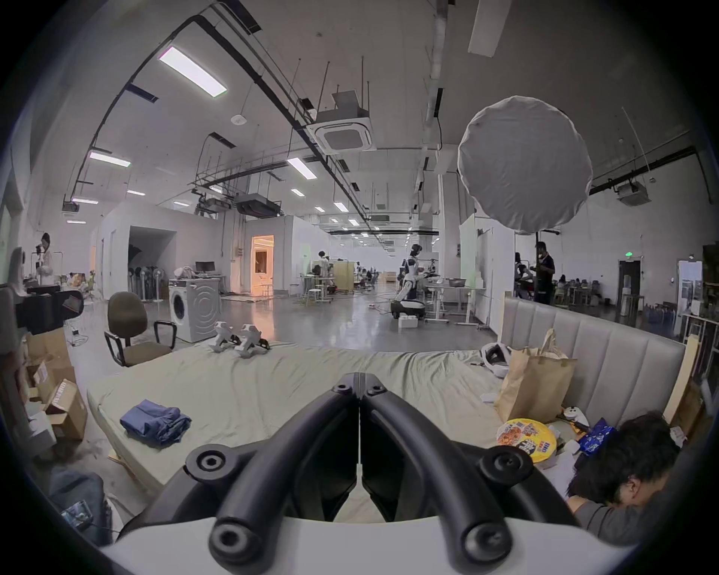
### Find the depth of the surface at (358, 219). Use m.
7.303m.

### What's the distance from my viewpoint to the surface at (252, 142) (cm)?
506.6cm.

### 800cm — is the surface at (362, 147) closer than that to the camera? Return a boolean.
True

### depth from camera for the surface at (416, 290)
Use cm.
435.8cm.

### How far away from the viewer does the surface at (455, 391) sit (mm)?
750mm.

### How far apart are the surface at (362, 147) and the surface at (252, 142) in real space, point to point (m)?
4.278m.

